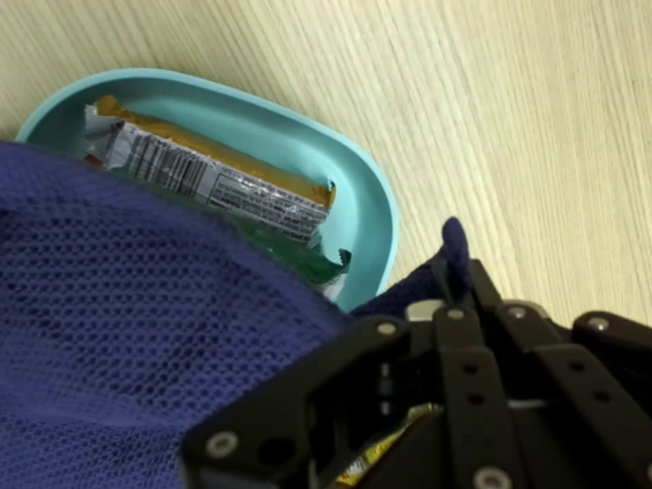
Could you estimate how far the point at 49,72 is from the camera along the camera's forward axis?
0.24m

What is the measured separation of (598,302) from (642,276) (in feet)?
0.12

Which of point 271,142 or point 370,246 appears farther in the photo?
point 370,246

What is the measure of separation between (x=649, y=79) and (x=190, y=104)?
0.877ft

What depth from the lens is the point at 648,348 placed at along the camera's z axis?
0.10 metres

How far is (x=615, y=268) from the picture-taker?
1.114 ft

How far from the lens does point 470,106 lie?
10.81 inches

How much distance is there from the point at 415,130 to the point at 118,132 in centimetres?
15.0

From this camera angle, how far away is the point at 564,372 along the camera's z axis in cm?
9.1

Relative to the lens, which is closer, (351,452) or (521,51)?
(351,452)

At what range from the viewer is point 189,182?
0.23 metres

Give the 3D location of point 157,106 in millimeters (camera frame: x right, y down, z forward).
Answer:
(-79, -66, 243)

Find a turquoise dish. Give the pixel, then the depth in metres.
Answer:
(364, 211), 0.282 metres

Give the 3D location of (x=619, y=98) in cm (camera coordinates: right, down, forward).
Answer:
(17.9, -8.9, 28.8)

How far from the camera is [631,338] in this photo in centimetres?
10.8

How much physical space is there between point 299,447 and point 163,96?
20.0cm

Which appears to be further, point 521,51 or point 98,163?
point 521,51

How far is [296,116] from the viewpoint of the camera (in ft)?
0.76

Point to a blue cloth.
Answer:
(125,325)
